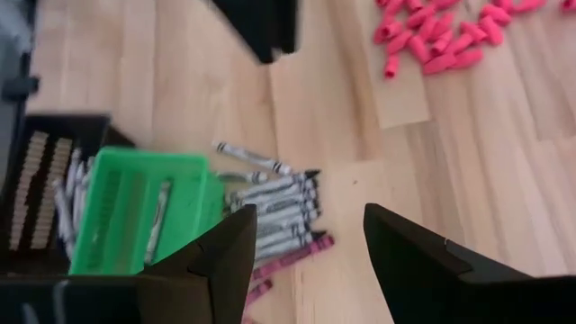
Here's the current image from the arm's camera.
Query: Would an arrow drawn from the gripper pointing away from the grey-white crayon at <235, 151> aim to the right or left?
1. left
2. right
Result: 2
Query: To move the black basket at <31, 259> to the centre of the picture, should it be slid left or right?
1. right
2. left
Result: 1
